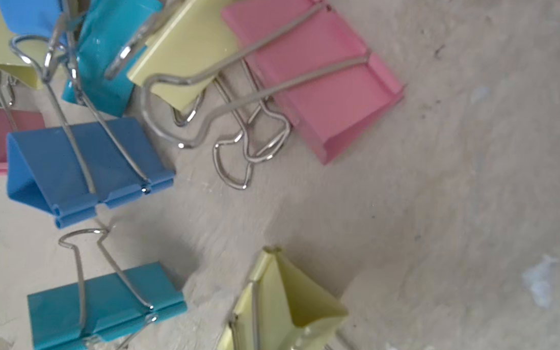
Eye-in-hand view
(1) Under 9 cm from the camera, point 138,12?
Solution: no
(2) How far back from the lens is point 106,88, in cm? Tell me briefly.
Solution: Depth: 15.2 cm.
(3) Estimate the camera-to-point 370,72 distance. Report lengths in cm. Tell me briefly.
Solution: Close to 11.1 cm.
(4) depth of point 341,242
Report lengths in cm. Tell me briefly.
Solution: It's roughly 12.3 cm from the lens.
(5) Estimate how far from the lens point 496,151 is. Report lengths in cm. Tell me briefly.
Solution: 10.3 cm from the camera.
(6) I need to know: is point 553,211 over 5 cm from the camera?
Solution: yes
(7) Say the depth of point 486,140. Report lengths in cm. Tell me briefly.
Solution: 10.4 cm.
